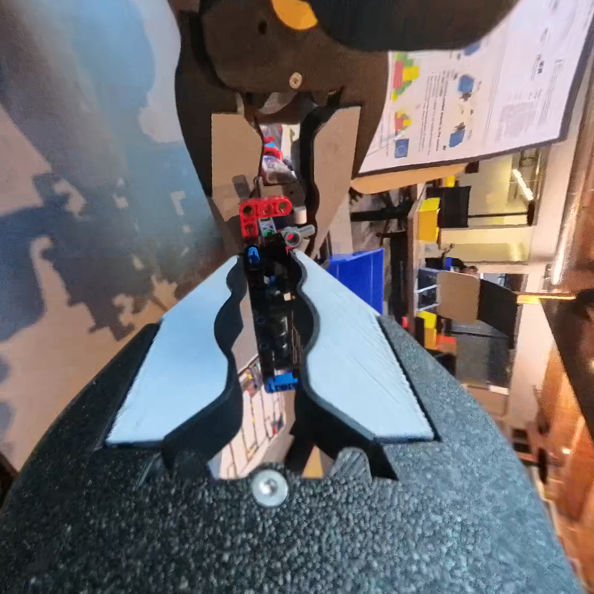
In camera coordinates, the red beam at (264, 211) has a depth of 138mm.
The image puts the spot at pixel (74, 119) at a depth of 197mm.
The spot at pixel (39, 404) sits 191mm from the camera.
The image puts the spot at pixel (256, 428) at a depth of 440mm.
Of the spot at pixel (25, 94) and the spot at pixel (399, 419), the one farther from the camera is the spot at pixel (25, 94).
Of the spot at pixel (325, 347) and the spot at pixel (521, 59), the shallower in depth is the spot at pixel (325, 347).
